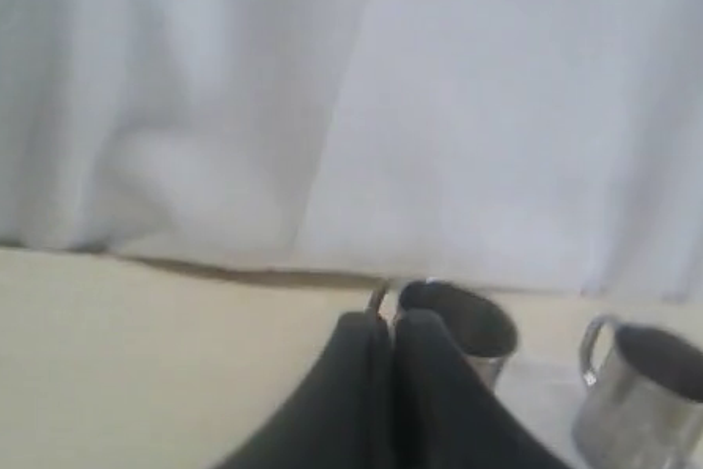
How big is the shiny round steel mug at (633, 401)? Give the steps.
Actual span ≈ 10.9 cm
Edges: (592, 467), (675, 335)
Span in pixels = sqrt((675 - 592)^2 + (467 - 335)^2) = 156 px
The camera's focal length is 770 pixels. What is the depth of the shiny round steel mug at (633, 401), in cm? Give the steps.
Depth = focal length * actual span / span in pixels = 770 * 10.9 / 156 = 53.8 cm
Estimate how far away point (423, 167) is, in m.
0.63
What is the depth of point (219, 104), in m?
0.55
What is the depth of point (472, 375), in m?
0.10
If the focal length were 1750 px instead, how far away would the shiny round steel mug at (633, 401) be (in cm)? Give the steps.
Depth = focal length * actual span / span in pixels = 1750 * 10.9 / 156 = 122.3 cm
